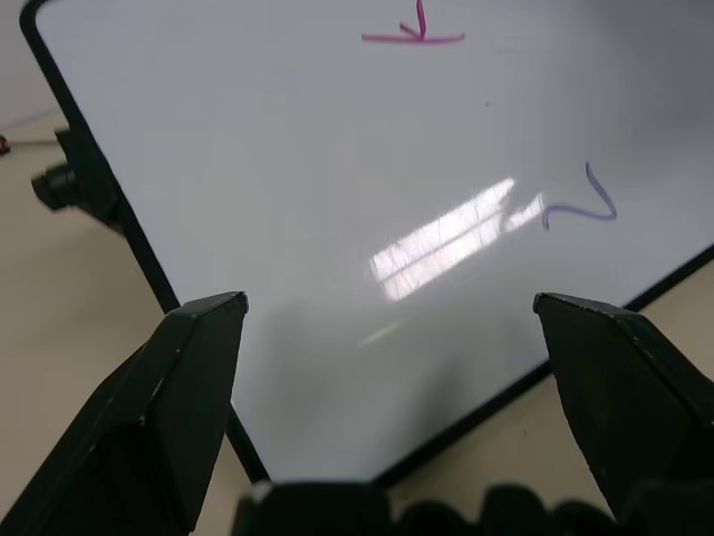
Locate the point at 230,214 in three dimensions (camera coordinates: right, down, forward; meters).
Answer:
(-0.040, -0.018, 0.138)

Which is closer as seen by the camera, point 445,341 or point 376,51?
point 445,341

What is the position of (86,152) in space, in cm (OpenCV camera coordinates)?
(-8.4, -3.7, 13.5)

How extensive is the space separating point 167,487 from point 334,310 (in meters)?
0.075

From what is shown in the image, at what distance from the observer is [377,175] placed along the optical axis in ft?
0.485

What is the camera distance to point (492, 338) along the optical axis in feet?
0.445

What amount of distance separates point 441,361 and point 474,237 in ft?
0.140

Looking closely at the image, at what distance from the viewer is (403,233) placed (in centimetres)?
14.3

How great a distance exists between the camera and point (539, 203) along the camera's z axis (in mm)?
152

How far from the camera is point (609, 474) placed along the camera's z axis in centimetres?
7.5

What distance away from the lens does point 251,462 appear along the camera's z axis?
11.9cm

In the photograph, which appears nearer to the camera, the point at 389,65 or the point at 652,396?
the point at 652,396

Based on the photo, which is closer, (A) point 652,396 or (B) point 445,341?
(A) point 652,396

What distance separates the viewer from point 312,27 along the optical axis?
16.2 centimetres

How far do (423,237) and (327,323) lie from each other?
4.2cm

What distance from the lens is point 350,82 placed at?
0.515 ft

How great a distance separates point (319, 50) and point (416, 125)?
0.150 feet
